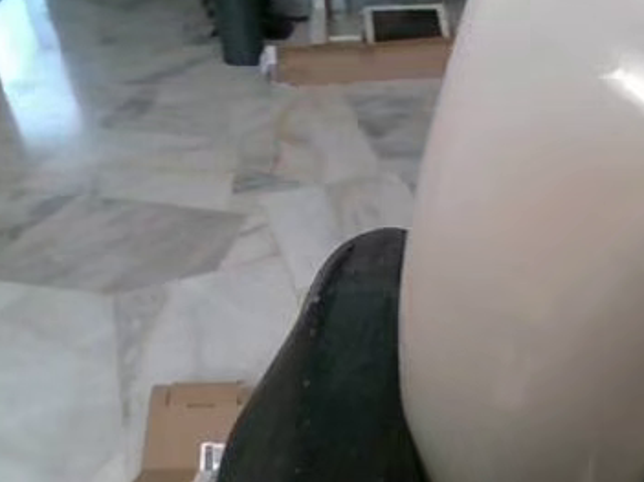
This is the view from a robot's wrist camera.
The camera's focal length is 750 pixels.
What's the range from the camera to the point at [597, 231]? (in metres) Tell me briefly. Answer: Somewhere near 0.072 m.
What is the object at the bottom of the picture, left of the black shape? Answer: It is a brown cardboard box with a white label.
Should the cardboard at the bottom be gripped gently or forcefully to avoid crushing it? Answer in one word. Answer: Gently
Compute the norm of the vector from the surface at [426, 404] to the point at [597, 231]. (in metres) Answer in a sentence. Answer: My estimate is 0.026 m.
Could you estimate how far the surface at [166, 380] is from the camera? (in metres) Tell me briefly. Answer: 1.175 m, roughly.
Let me know the depth of the surface at [426, 404]. (in metres) Tell me briefly. Answer: Maybe 0.061 m.
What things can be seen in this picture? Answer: There is a large smooth pale object, a black curved object, brown cardboard, a dark green round-sided object and a marble floor.
